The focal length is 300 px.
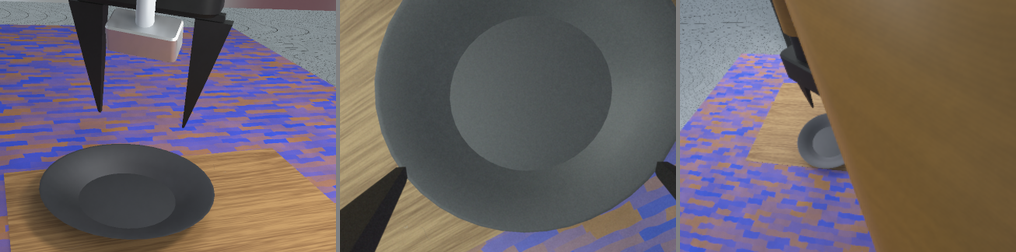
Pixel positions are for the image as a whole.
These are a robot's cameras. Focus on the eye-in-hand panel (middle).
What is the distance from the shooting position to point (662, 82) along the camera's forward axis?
0.182 metres

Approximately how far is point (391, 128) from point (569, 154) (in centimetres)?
11.9

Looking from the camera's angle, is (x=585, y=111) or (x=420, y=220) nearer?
(x=585, y=111)

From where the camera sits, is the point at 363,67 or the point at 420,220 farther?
the point at 420,220

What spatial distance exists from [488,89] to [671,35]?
10.8 cm

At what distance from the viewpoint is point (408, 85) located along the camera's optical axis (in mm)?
178

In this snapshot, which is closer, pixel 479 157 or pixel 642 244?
pixel 479 157

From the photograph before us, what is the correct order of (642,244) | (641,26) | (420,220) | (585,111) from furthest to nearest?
(642,244) > (420,220) > (585,111) > (641,26)

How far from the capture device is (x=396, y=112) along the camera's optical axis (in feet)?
0.593

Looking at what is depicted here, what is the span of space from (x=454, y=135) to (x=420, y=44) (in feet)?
0.206

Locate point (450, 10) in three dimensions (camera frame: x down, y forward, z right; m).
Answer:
(-0.062, 0.164, -0.031)

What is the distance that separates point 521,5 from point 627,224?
189 millimetres

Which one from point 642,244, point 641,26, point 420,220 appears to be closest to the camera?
point 641,26

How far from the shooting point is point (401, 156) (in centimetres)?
19.0

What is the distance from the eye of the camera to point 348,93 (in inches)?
7.64

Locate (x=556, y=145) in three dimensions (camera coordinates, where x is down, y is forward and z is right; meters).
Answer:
(0.014, 0.211, 0.033)

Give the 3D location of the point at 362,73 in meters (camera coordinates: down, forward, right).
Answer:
(-0.033, 0.189, -0.091)

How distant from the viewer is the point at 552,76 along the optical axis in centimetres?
19.1

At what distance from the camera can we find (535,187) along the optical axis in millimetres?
218

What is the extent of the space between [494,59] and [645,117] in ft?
0.337

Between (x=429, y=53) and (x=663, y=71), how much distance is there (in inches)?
5.39

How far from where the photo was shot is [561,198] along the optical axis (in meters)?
0.217

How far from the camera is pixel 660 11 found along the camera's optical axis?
0.531 ft
